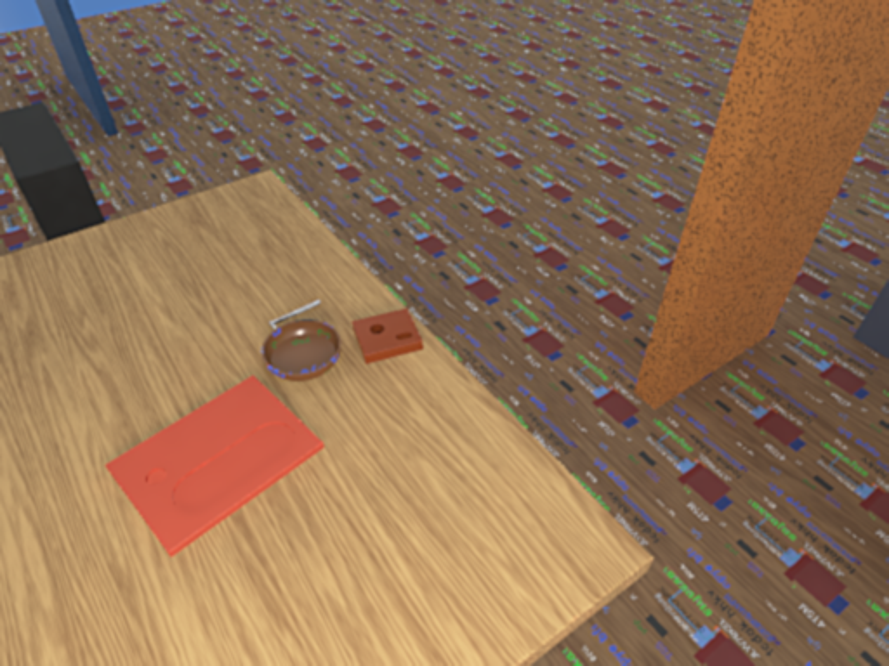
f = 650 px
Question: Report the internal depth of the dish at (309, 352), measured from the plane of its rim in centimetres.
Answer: 1.6

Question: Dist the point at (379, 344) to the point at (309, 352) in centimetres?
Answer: 8.1

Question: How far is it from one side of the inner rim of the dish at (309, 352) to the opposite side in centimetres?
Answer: 8.4

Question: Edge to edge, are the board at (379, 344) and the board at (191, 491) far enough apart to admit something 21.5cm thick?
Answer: no

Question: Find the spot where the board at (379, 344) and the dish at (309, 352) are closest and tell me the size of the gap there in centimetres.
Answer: 2.0

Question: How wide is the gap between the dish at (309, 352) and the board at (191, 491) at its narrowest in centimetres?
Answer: 1.6

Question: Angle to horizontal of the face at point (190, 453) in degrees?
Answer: 0

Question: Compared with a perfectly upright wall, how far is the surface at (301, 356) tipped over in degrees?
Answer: 90

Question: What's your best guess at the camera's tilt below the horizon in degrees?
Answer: 44

